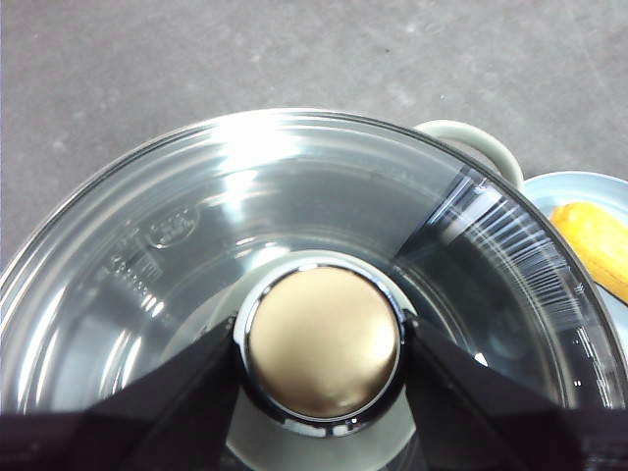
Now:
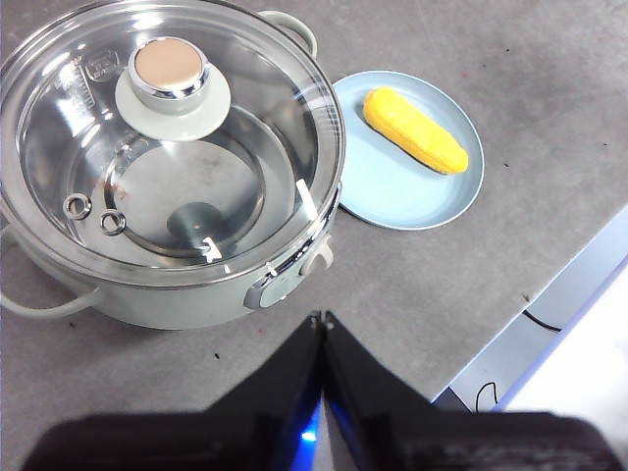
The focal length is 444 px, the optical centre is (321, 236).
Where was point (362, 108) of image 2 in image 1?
hidden
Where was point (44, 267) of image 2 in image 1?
out of view
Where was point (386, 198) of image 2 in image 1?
hidden
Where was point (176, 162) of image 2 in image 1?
hidden
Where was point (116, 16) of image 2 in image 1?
[202, 160]
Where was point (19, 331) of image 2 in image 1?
out of view
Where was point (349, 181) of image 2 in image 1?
hidden
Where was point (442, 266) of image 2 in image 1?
out of view
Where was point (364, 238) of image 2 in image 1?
hidden
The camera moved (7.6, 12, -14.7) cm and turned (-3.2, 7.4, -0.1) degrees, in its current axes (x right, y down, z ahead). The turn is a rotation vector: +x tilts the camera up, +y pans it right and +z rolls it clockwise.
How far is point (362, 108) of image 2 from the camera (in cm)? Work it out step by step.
Same point in image 1: hidden, so can't triangulate
Estimated depth: about 51.0 cm
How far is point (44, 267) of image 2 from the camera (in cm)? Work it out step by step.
Same point in image 1: out of view, so can't triangulate
Estimated depth: about 28.7 cm
